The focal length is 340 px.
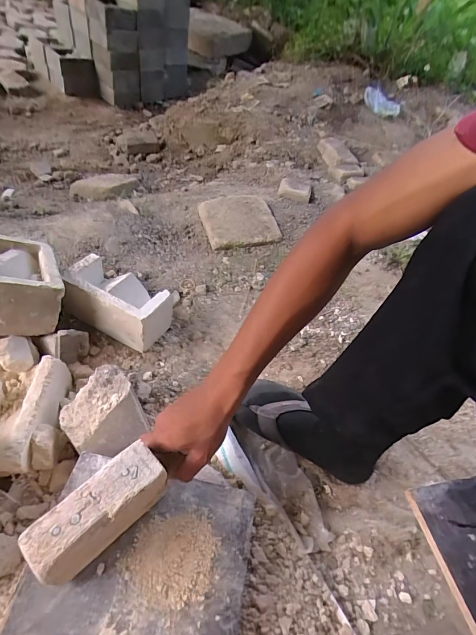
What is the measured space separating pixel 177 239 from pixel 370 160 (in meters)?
1.089

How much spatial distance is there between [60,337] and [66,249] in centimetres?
31.7

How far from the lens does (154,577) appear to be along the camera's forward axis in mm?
384

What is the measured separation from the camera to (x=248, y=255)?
0.892 m

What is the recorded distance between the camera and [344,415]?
393mm

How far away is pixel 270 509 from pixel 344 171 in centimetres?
126.4

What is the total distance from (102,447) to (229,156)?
1.405 m

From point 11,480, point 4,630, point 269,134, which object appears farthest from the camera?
point 269,134

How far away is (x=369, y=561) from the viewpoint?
49.5cm

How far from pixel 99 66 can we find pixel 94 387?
81.88 inches

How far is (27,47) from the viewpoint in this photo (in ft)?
6.804

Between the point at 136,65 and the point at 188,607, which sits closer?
the point at 188,607

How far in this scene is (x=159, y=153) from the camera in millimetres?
1687

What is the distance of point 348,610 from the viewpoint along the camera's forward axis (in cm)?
45.0

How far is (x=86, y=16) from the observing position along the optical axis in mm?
1582

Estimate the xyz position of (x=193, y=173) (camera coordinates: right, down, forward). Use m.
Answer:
(-0.207, -0.665, 1.552)

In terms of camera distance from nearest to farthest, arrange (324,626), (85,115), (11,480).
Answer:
(324,626), (11,480), (85,115)

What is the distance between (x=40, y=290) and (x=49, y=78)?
1993mm

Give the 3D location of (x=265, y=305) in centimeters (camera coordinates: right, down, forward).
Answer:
(3.2, -1.4, 38.6)

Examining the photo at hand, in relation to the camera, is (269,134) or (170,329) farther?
(269,134)

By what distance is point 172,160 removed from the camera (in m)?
1.672

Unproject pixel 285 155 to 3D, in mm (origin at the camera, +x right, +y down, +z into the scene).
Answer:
(212, -723, 1497)

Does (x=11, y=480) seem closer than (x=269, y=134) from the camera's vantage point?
Yes
